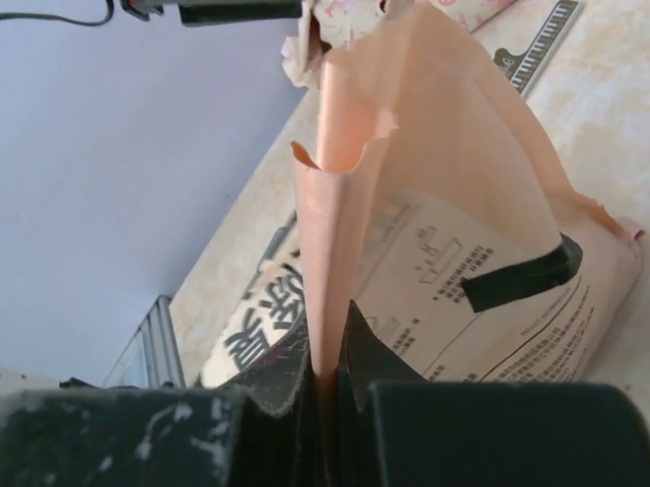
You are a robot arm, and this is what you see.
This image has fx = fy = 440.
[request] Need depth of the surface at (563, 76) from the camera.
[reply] 32.5 cm
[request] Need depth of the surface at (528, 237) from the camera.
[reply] 15.1 cm
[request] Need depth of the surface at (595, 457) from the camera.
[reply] 3.0 cm
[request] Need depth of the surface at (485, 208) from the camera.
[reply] 14.1 cm
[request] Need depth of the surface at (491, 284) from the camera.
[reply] 15.3 cm
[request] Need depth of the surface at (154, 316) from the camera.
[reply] 75.8 cm
